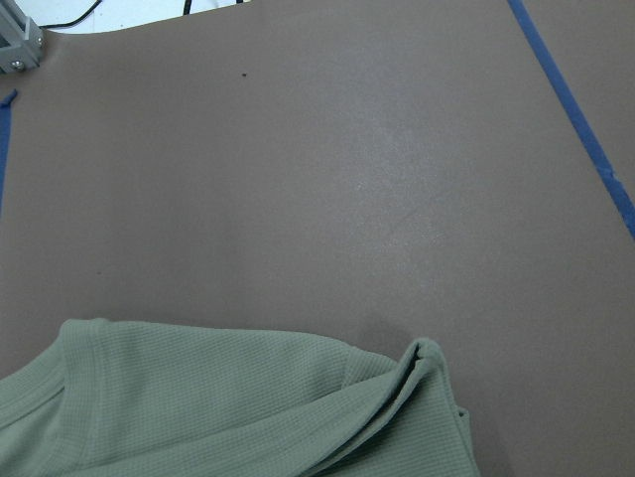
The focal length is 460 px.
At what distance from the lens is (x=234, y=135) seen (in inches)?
12.83

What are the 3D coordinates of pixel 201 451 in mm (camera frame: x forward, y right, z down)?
(238, -61, 112)

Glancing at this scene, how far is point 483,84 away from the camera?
12.87 inches

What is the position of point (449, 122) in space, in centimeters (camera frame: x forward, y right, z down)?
(31.6, 9.0, -7.9)

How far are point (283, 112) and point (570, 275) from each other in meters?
0.215

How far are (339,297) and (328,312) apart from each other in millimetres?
11

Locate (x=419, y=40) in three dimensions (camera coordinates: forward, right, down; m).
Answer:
(0.350, 0.077, -0.150)

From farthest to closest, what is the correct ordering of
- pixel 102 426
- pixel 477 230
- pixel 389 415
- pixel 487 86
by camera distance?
1. pixel 487 86
2. pixel 477 230
3. pixel 102 426
4. pixel 389 415

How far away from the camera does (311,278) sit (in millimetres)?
277

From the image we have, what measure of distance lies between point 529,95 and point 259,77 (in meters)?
0.195

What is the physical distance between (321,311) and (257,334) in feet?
0.129

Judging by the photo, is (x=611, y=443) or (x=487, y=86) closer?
(x=611, y=443)

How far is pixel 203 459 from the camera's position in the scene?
23.7cm

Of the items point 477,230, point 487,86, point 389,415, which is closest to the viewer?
point 389,415

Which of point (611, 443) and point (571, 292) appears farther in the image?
point (571, 292)

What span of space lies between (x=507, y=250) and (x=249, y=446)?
0.600ft

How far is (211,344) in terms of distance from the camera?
0.263 meters

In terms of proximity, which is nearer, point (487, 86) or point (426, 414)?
point (426, 414)

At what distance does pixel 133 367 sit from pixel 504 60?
1.063ft

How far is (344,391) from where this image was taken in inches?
9.70

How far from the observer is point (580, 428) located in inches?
9.10

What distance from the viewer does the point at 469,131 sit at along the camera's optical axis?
31.1 centimetres

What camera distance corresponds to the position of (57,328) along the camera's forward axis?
27.6 centimetres
